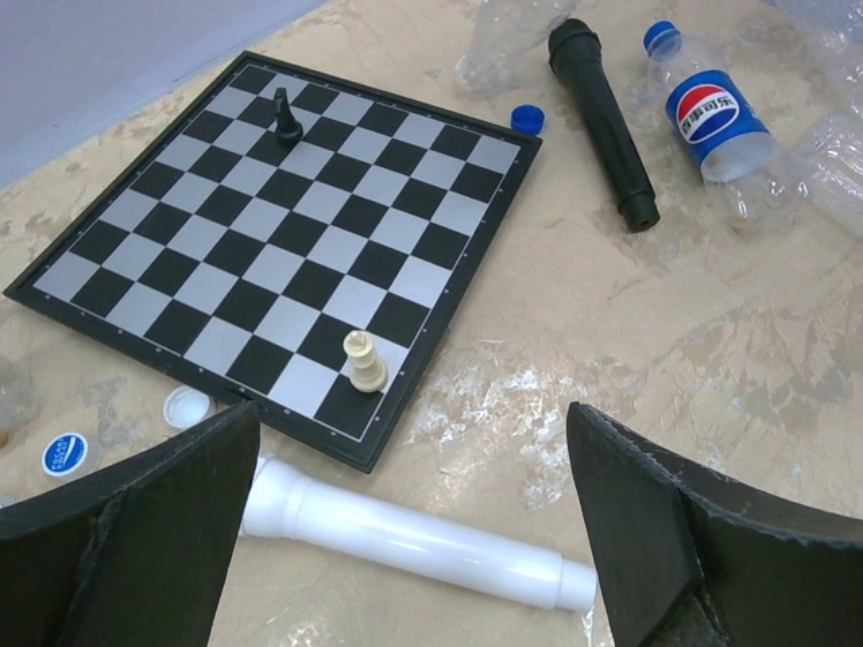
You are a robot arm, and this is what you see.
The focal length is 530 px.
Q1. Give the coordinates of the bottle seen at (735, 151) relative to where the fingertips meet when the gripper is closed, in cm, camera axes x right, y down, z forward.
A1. (24.1, -16.3, 26.2)

